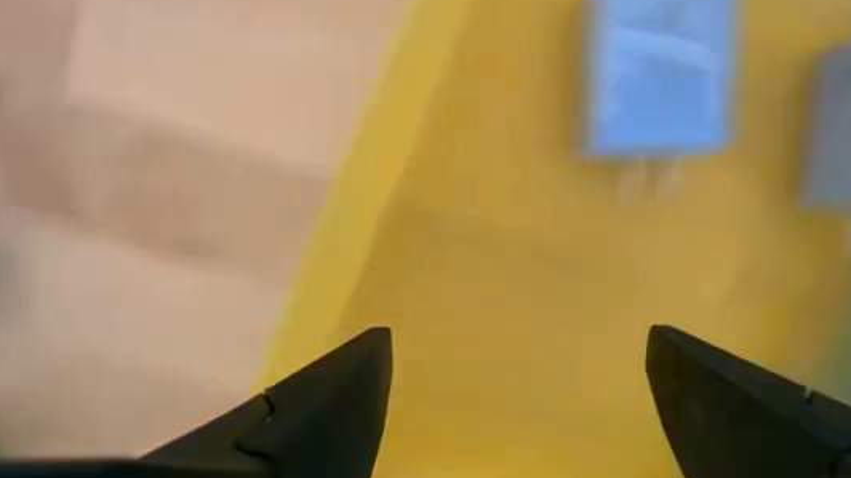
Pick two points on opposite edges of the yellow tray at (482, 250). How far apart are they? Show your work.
Actual span ≈ 20.4 cm
Opposite edges: (352, 152), (838, 325)
Span in pixels = √((838 - 352)² + (325 - 152)²) = 516 px
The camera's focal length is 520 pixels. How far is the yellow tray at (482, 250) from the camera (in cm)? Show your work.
Depth = focal length · actual span / span in pixels = 520 · 20.4 / 516 = 20.6 cm
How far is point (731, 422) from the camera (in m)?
0.077
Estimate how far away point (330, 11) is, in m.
0.181
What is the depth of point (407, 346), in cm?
20.5
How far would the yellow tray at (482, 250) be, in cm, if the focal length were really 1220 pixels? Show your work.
Depth = focal length · actual span / span in pixels = 1220 · 20.4 / 516 = 48.2 cm
